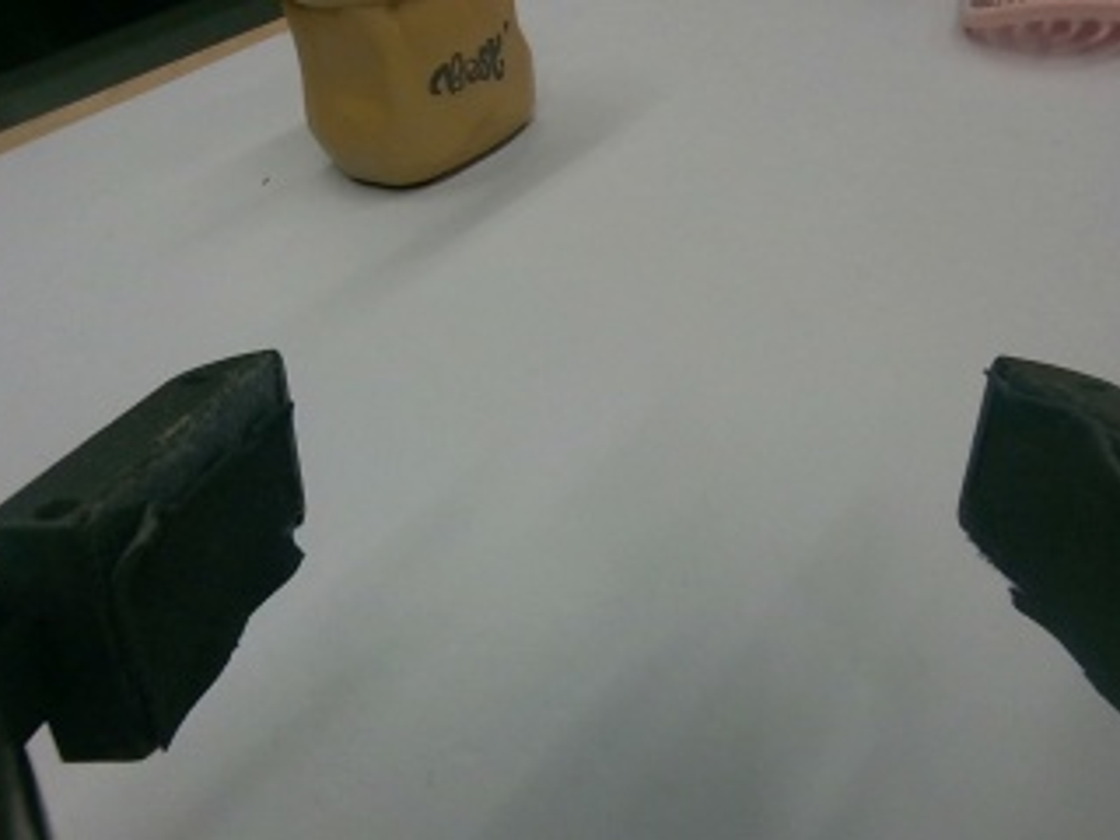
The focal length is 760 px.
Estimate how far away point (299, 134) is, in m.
0.314
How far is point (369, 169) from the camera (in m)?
0.261
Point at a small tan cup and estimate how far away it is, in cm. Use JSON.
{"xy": [418, 64], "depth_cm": 23.9}
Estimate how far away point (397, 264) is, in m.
0.235
